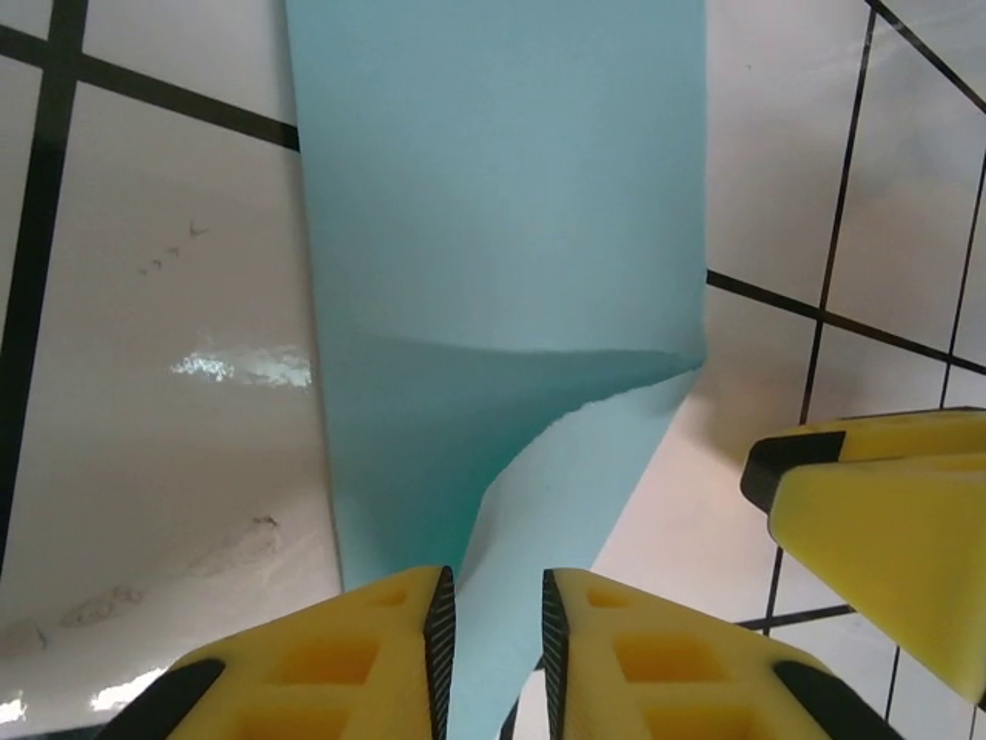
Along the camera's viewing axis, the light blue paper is 13 centimetres out.
